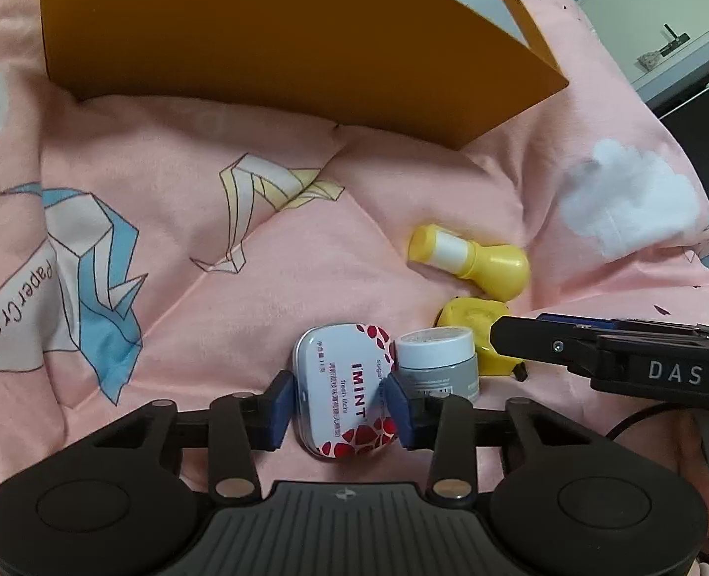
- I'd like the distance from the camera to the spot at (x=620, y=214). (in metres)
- Approximately 0.225 metres.
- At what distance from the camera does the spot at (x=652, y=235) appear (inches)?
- Approximately 8.8 inches.
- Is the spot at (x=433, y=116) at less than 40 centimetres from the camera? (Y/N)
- Y.
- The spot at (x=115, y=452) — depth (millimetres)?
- Approximately 61 millimetres.
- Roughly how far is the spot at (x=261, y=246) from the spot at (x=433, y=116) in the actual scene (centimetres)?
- Approximately 14.7 centimetres.
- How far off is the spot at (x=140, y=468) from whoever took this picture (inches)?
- Approximately 2.3 inches.
